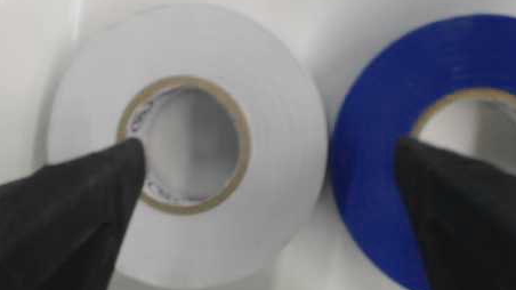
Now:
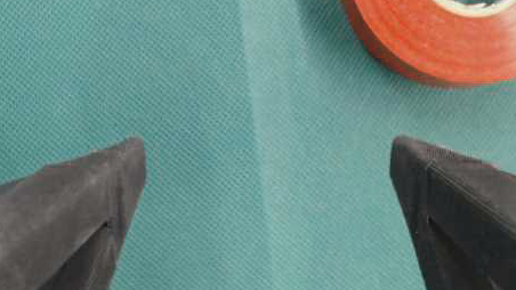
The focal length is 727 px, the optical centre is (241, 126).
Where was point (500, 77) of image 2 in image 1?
out of view
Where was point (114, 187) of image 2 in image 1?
on the gripper
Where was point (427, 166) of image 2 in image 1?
on the gripper
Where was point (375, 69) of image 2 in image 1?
out of view
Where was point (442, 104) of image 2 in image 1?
out of view
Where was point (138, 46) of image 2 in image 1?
out of view
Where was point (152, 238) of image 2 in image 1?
out of view
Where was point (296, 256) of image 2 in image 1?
out of view
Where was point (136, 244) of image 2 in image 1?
out of view
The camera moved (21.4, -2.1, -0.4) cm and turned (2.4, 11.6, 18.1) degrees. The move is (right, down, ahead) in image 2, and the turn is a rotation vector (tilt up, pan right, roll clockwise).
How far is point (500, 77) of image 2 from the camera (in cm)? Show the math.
Same point in image 1: out of view, so can't triangulate
Estimated depth ≈ 20.6 cm
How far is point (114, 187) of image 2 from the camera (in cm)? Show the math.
Same point in image 1: it moves with the camera, so can't triangulate
Estimated depth ≈ 15.0 cm
